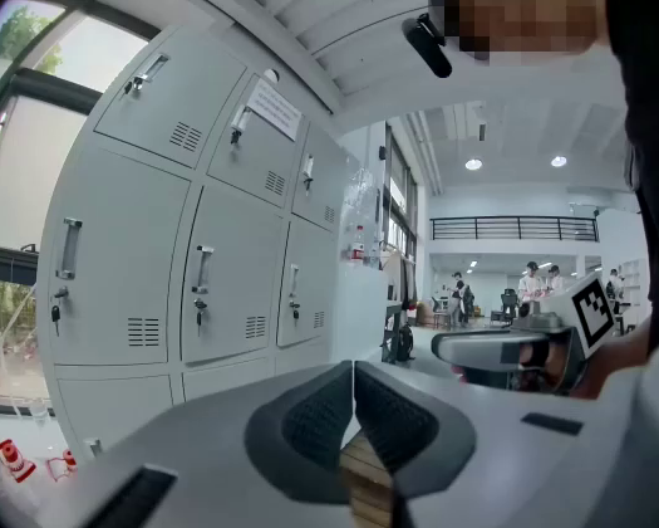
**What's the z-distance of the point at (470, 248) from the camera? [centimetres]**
448.7 cm

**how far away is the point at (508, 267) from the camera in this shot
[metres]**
3.878 m

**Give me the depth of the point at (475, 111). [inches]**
112.6 in

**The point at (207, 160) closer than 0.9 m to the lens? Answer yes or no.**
yes

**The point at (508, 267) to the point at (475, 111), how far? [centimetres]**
411.7 cm

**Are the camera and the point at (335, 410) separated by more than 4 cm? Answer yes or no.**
yes

